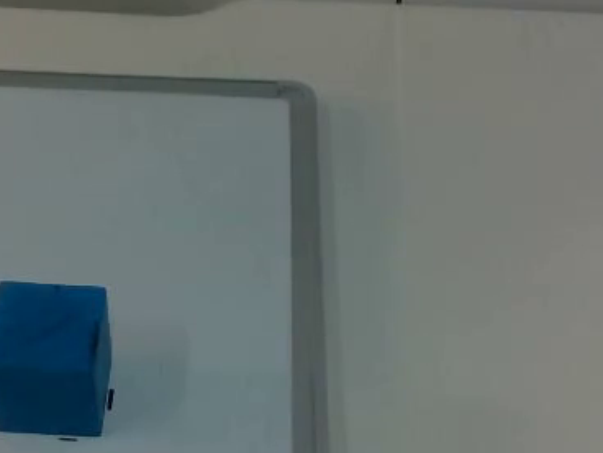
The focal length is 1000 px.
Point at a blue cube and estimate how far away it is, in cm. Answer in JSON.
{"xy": [51, 356], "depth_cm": 42.7}
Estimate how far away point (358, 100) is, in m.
0.635
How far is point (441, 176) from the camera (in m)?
0.588
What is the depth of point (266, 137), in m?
0.607
